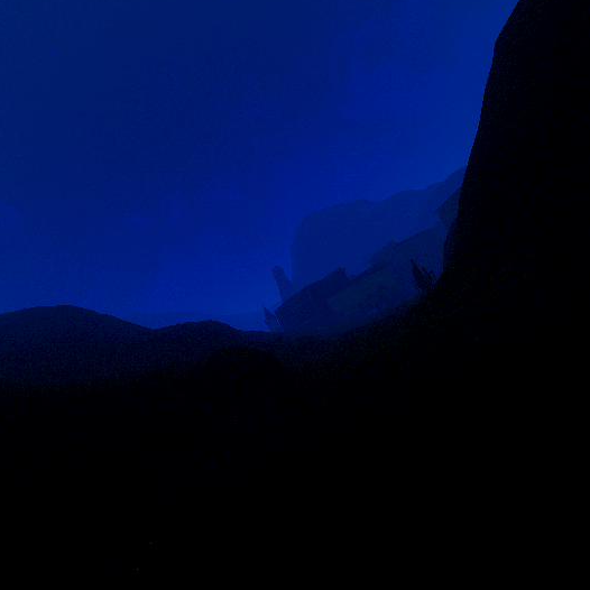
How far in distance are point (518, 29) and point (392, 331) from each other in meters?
14.4

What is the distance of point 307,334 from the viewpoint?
5222cm

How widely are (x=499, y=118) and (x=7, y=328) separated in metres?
51.3

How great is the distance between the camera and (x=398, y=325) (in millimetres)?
19905

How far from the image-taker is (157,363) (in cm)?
3214

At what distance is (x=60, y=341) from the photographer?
36.4 metres

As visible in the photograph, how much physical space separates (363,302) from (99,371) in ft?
158

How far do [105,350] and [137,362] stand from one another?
449cm

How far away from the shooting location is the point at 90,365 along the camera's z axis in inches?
1217

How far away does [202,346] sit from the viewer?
35.5 m

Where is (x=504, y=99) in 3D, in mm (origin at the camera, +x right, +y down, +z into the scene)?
(8718, -8134, 15559)

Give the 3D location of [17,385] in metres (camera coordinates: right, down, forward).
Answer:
(-15.54, 5.08, 19.46)

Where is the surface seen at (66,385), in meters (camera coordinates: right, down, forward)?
(-12.05, 4.79, 18.43)

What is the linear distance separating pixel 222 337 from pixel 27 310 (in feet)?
104

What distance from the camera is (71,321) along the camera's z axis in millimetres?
44113

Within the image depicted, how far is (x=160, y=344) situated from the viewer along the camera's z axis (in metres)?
36.6

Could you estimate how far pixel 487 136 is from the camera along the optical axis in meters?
16.2
